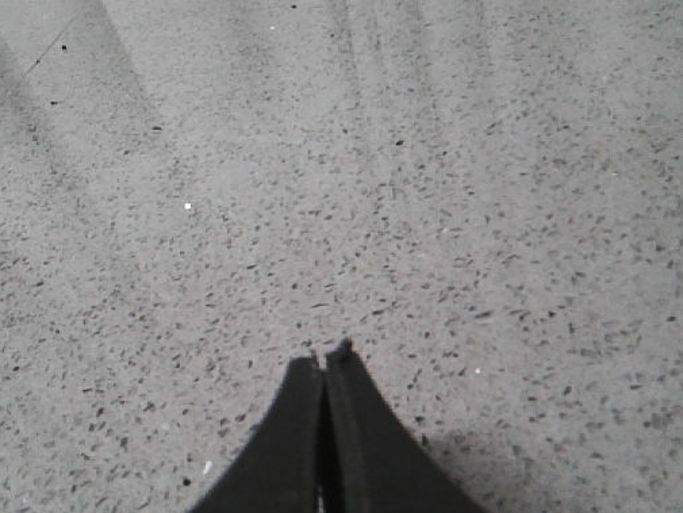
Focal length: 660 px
Estimate the true distance between the spot at pixel 207,76 and the spot at pixel 321,114. A rough figure will do. Write numbers in words. Answer: ten centimetres
Quick one: the spot at pixel 321,114 nearer the lens than the spot at pixel 304,209? Answer: no
is the camera less than 14 centimetres away from the spot at pixel 210,295 Answer: no
Camera distance of the spot at pixel 321,201? A rough figure will do. Write numbers in words. Answer: twenty-three centimetres
closest to cam between the spot at pixel 192,114 and the spot at pixel 605,473? Answer: the spot at pixel 605,473
Please report the distance between the lens and the spot at pixel 207,76. A rough figure will do. Write numbers in words. Answer: thirty-four centimetres
The spot at pixel 210,295 and the spot at pixel 192,114: distance? A rough figure will do. Write numbers in words. Answer: thirteen centimetres
